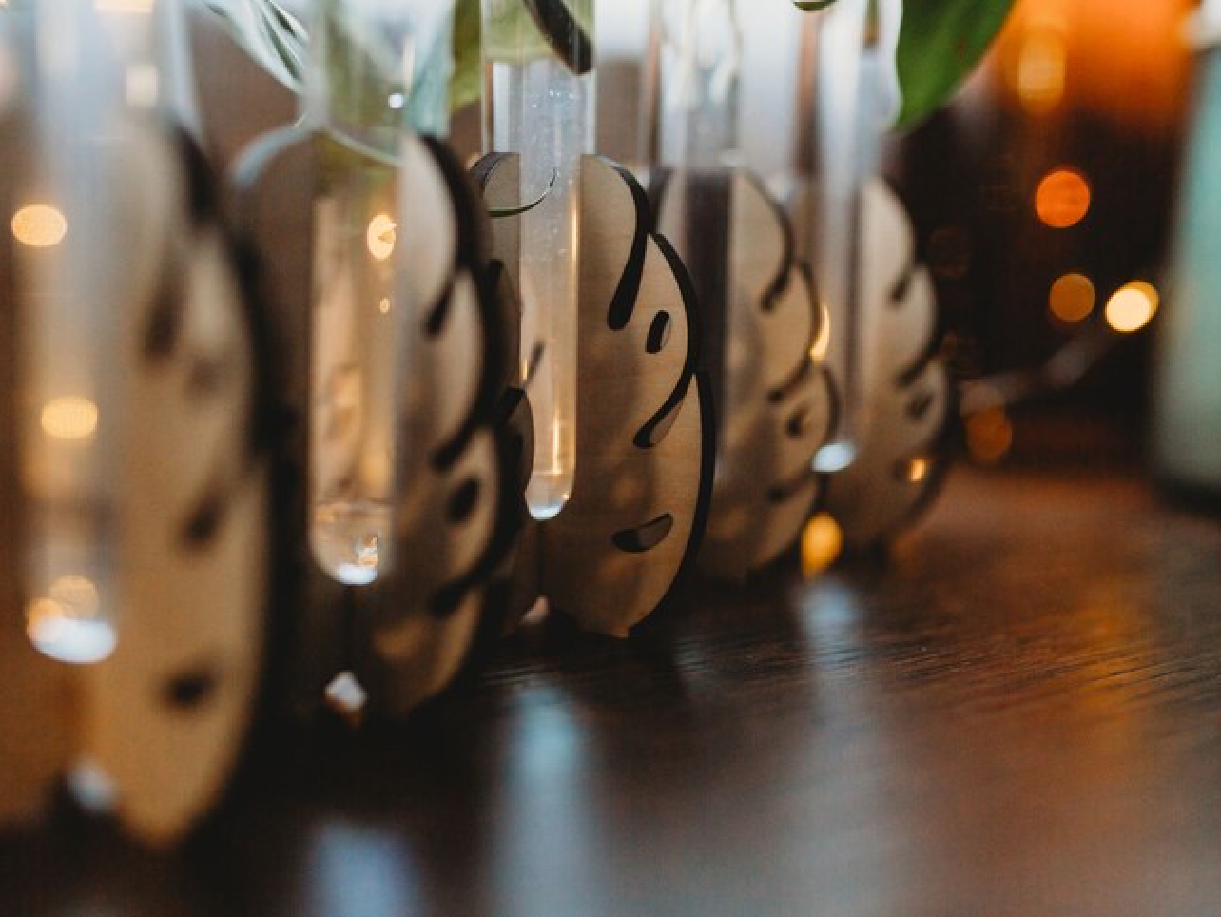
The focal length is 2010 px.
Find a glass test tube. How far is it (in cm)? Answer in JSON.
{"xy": [839, 214], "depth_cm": 48.4}
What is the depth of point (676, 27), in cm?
42.7
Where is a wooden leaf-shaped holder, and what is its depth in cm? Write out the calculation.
Position in the image: (430, 429)
Opposite edges: (362, 160), (407, 708)
Size in pixels = √((407 - 362)² + (708 - 160)²) = 550 px
Physical size ≈ 8.7 cm
Distance from the camera = focal length × physical size / size in pixels = 2010 × 8.7 / 550 = 31.8 cm
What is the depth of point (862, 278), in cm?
48.9
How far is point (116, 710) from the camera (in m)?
0.288
